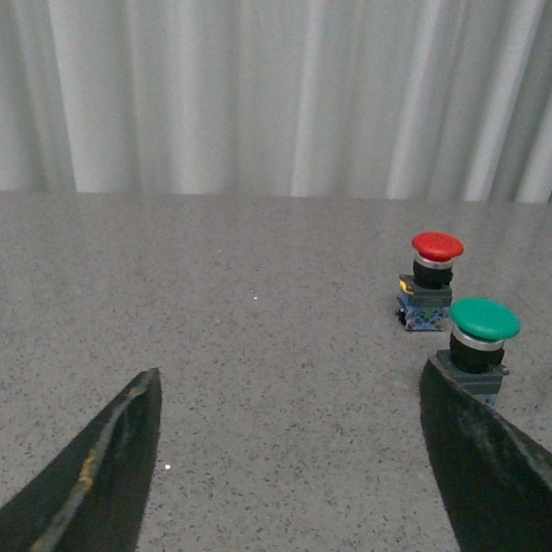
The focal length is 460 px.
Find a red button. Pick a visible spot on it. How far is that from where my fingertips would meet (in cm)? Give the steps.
Where the fingertips would meet: at (280, 379), depth: about 10.2 cm
Red button: at (436, 246), depth: about 34.8 cm
Ahead = object depth - fingertip depth = 34.8 - 10.2 = 24.6 cm
Right of the fingertips: about 14.1 cm
Down from the fingertips: about -4.9 cm
Straight-line distance = sqrt(ahead^2 + right^2 + down^2) = sqrt(24.6^2 + 14.1^2 + (-4.9)^2) = 28.8 cm
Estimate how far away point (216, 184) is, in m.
0.682
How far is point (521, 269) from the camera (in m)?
0.482
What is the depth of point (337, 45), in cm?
58.8
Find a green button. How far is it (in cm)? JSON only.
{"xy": [484, 319], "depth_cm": 26.4}
